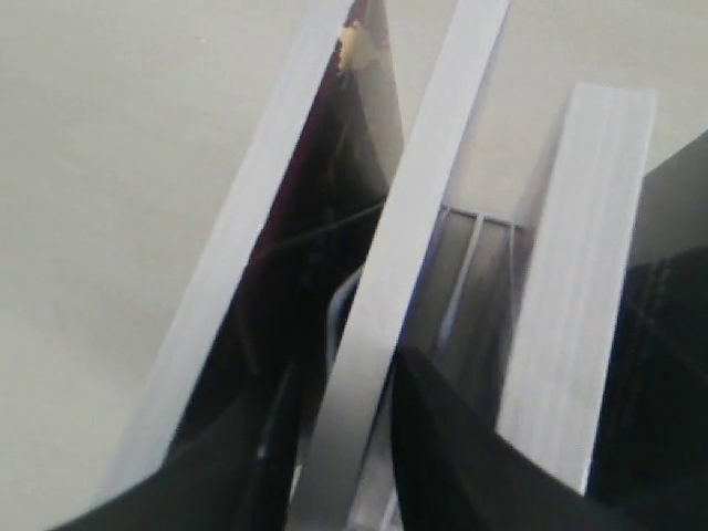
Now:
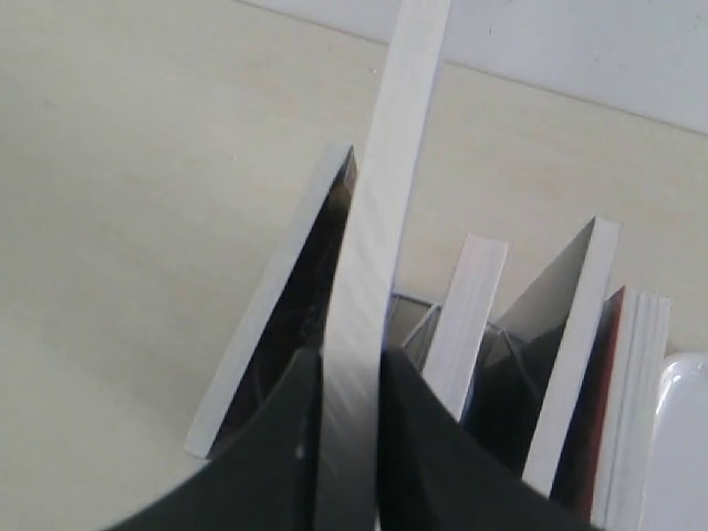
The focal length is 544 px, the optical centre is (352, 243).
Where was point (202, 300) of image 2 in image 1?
[174, 226]
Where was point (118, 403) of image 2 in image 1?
[80, 360]
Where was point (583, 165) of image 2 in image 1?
[663, 18]
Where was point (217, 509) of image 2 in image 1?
on the gripper
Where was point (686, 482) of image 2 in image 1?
out of view
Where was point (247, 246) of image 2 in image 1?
[225, 153]
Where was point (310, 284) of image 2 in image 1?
[313, 200]
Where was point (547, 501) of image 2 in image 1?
on the gripper
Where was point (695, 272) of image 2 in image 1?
out of view
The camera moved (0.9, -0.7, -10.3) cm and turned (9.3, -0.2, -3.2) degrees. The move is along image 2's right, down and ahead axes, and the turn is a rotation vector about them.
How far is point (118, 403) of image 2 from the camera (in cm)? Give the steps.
In image 1: (80, 360)
Lens distortion: small
Corrected for the turn = (80, 360) rotated by (-9.3, 0.2, 3.2) degrees = (61, 440)
Disparity in x = 61 - 118 = -57 px
Pixels from centre = 61 - 352 = -291 px
Depth = (focal length · move right - pixels from centre · move ahead) / disparity = (544 · 0.9 - (-291) · (-10.3)) / (-57) = (489.6 - 2997.3) / (-57) = -2507.7 / (-57) = 44.0 cm
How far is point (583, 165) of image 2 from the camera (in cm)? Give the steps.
In image 1: (663, 18)
Lens distortion: small
Corrected for the turn = (663, 18) rotated by (-9.3, 0.2, 3.2) degrees = (659, 132)
Disparity in x = 659 - 583 = 76 px
Pixels from centre = 659 - 352 = 307 px
Depth = (focal length · move right - pixels from centre · move ahead) / disparity = (544 · 0.9 - 307 · (-10.3)) / 76 = (489.6 - (-3162.1)) / 76 = 3651.7 / 76 = 48.0 cm
